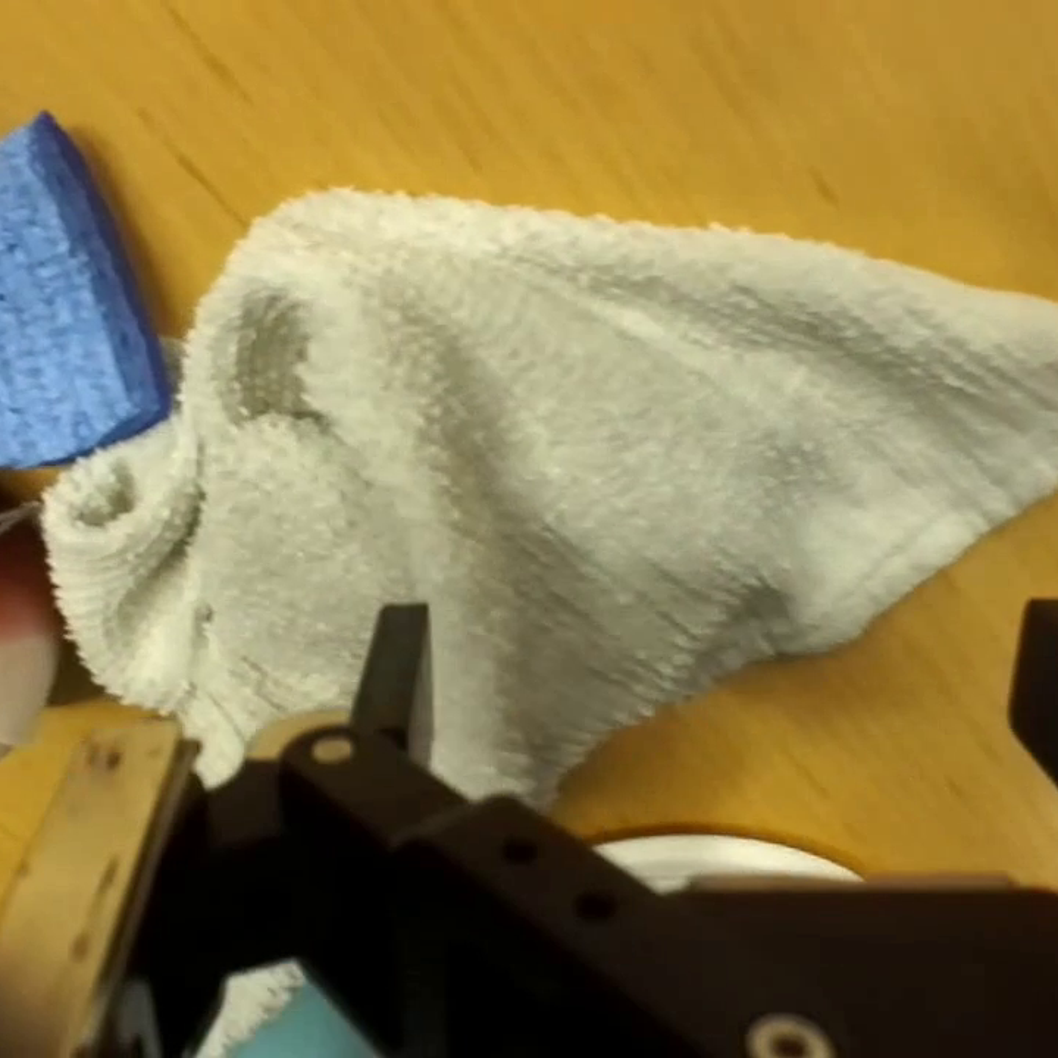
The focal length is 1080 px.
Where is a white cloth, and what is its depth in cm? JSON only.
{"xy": [645, 438], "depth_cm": 24.0}
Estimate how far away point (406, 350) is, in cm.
22.4
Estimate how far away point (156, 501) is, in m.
0.236
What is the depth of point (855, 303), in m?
0.219
